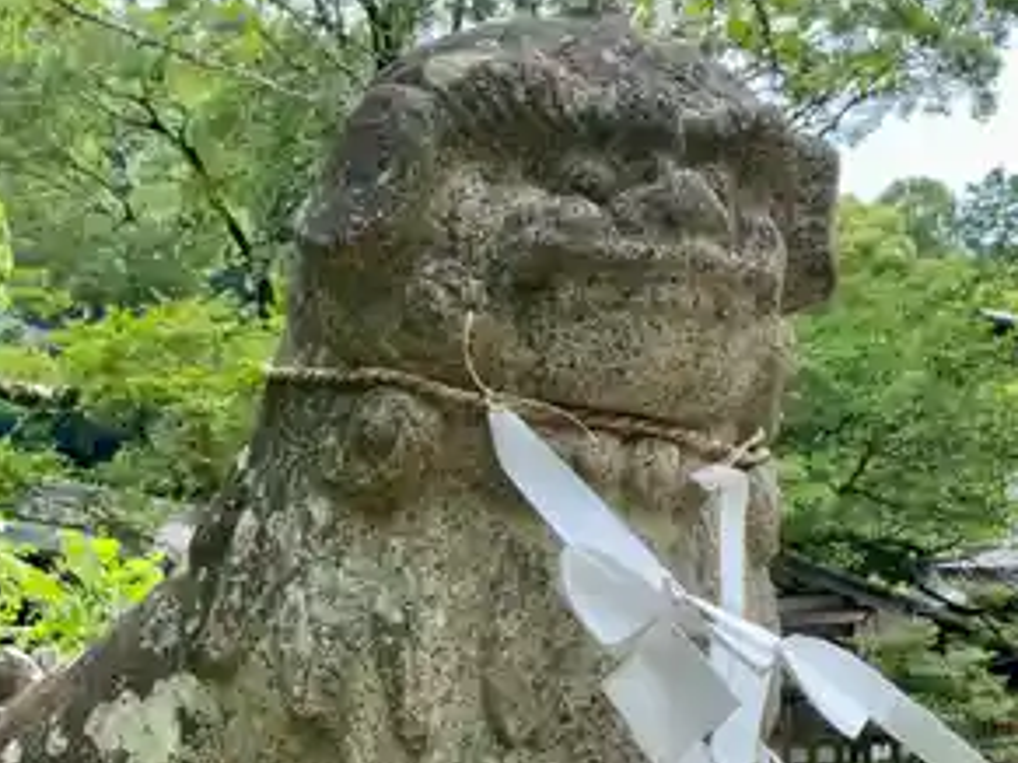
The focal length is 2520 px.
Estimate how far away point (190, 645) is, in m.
1.52
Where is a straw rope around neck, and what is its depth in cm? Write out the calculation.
Pixel: (526, 404)
Endpoints: (274, 365), (771, 456)
Apparent size = √((771 − 274)² + (456 − 365)²) = 505 px
Physical size ≈ 29.9 cm
Distance from the camera = focal length × physical size ÷ apparent size = 2520 × 29.9 ÷ 505 = 149.2 cm
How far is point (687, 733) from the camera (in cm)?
132.4
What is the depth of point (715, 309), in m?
1.42
